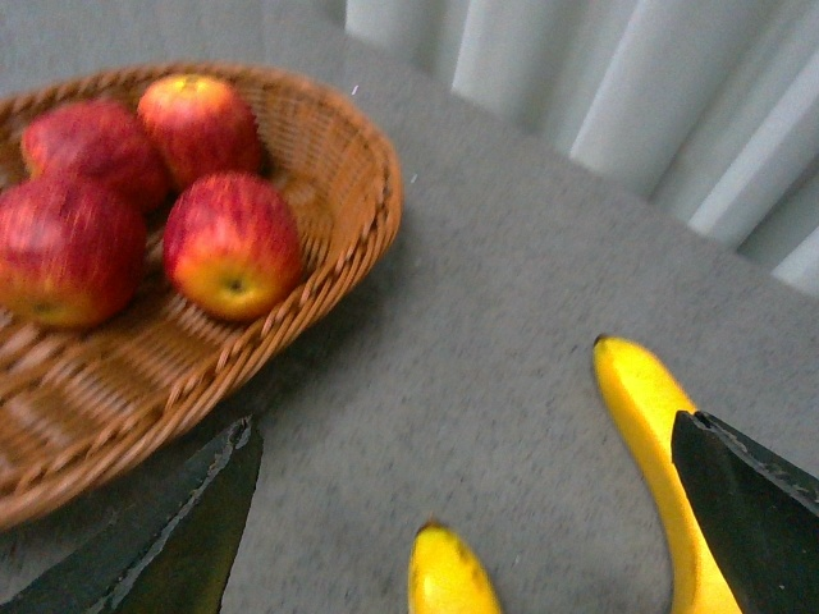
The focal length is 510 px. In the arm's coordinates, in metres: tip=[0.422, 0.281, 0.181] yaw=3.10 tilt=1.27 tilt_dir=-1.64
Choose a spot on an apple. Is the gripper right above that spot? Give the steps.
Apple: at (232, 252)
Going straight down, the gripper lands at: (382, 611)
Gap right in the image ≈ -0.082 m
Gap up in the image ≈ 0.125 m
Image right, in the arm's axes = (cos(yaw), sin(yaw)) = (cos(3.10), sin(3.10)) = (-0.999, 0.042)
Image up, in the arm's axes = (-sin(yaw), cos(yaw)) = (-0.042, -0.999)
Move = gap right * image right + gap up * image up = -0.082 * (-0.999, 0.042) + 0.125 * (-0.042, -0.999) = (0.077, -0.128) m
Goal = tip + move = (0.422, 0.281) + (0.077, -0.128) = (0.499, 0.153) m
Length of the move = sqrt(0.077^2 + (-0.128)^2) = 0.149 m
Lined up (within 0.02 m)? 0.149 >= 0.02, so no
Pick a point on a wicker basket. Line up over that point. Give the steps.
Wicker basket: at (95, 399)
Going straight down, the gripper lands at: (382, 611)
Gap right in the image ≈ -0.141 m
Gap up in the image ≈ 0.077 m
Image right, in the arm's axes = (cos(yaw), sin(yaw)) = (cos(3.10), sin(3.10)) = (-0.999, 0.042)
Image up, in the arm's axes = (-sin(yaw), cos(yaw)) = (-0.042, -0.999)
Move = gap right * image right + gap up * image up = -0.141 * (-0.999, 0.042) + 0.077 * (-0.042, -0.999) = (0.138, -0.083) m
Goal = tip + move = (0.422, 0.281) + (0.138, -0.083) = (0.560, 0.198) m
Length of the move = sqrt(0.138^2 + (-0.083)^2) = 0.161 m
Already lined up (within 0.02 m)? 0.161 >= 0.02, so no
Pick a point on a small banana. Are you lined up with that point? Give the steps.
Small banana: at (644, 397)
Going straight down, the gripper lands at: (382, 611)
Gap right in the image ≈ 0.127 m
Gap up in the image ≈ 0.095 m
Image right, in the arm's axes = (cos(yaw), sin(yaw)) = (cos(3.10), sin(3.10)) = (-0.999, 0.042)
Image up, in the arm's axes = (-sin(yaw), cos(yaw)) = (-0.042, -0.999)
Move = gap right * image right + gap up * image up = 0.127 * (-0.999, 0.042) + 0.095 * (-0.042, -0.999) = (-0.131, -0.090) m
Goal = tip + move = (0.422, 0.281) + (-0.131, -0.090) = (0.291, 0.191) m
Length of the move = sqrt((-0.131)^2 + (-0.090)^2) = 0.159 m
Lined up (within 0.02 m)? 0.159 >= 0.02, so no
